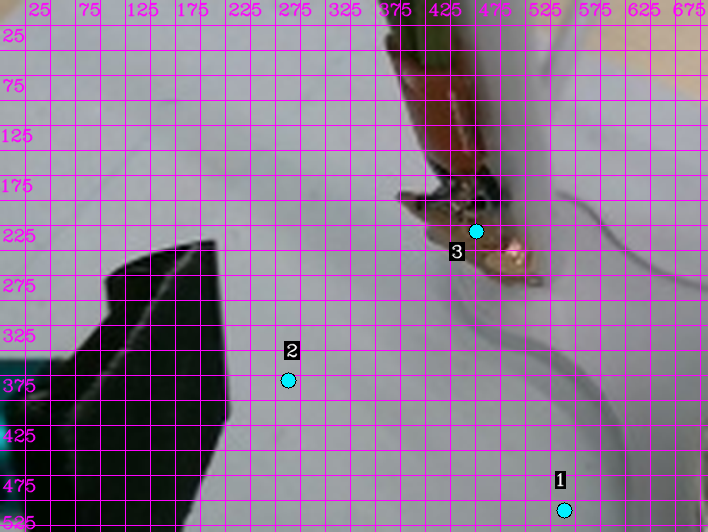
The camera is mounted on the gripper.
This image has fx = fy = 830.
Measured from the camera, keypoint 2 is 307 millimeters away.
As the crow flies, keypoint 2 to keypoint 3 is 103 millimeters.
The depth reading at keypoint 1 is 260 millimeters.
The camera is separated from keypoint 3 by 239 millimeters.
